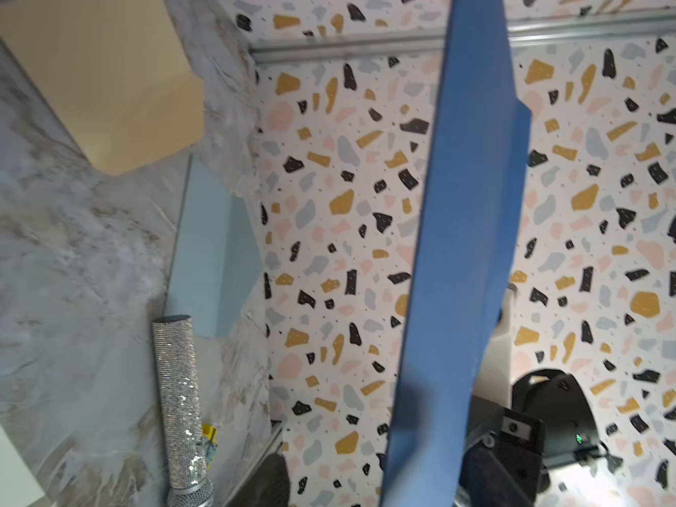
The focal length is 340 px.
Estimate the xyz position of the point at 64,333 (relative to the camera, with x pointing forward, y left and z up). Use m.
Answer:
(0.315, 0.225, -0.064)

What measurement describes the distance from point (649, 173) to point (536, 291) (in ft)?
1.013

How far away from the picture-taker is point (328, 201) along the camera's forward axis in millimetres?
727

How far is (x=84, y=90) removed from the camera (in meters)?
0.343

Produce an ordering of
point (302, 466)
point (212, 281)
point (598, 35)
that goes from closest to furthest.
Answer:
point (212, 281), point (598, 35), point (302, 466)

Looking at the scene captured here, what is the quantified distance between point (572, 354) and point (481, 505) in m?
0.775

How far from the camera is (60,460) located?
12.06 inches

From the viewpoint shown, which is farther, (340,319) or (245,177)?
(340,319)

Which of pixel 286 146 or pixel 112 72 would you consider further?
pixel 286 146

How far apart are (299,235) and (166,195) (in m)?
0.325

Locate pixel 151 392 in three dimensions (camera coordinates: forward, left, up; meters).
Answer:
(0.404, 0.204, -0.147)

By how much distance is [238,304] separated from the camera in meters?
0.546

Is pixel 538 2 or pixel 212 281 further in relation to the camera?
pixel 538 2

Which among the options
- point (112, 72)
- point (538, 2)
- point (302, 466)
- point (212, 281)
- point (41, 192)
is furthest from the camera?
point (302, 466)

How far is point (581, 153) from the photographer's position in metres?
0.641

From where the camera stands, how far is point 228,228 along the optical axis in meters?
0.571

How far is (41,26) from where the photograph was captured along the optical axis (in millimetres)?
311

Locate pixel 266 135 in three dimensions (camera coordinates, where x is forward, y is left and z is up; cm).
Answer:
(73.9, 13.9, 22.3)

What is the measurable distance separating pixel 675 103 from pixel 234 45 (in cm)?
82.2

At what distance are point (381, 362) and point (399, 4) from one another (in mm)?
626

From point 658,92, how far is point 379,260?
624 mm

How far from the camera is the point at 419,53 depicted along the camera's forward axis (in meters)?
0.681

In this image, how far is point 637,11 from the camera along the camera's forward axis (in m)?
0.564
